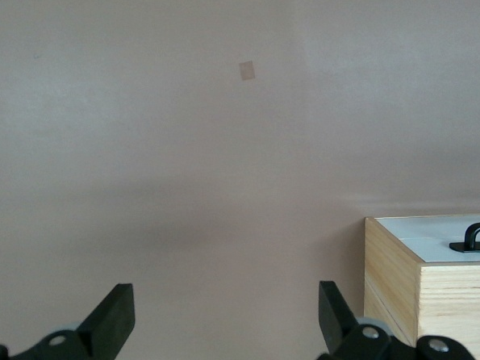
1. Please report the distance between the fingertips and the handle at pixel (469, 246). Roughly is fine.
0.39 m
